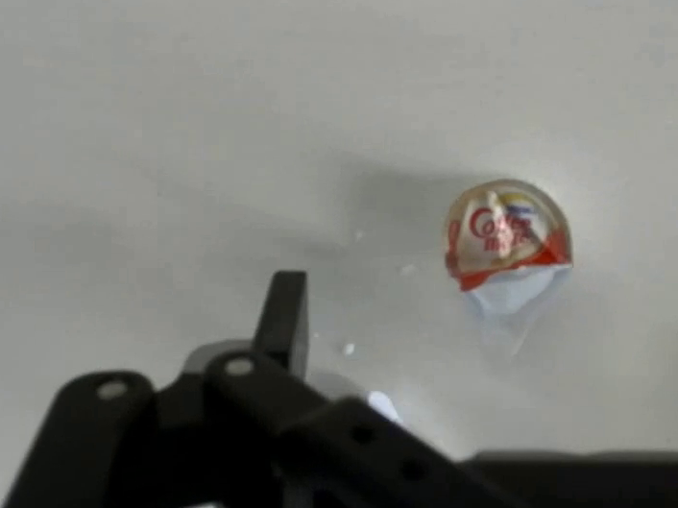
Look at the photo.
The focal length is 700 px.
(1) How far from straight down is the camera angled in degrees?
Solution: 24
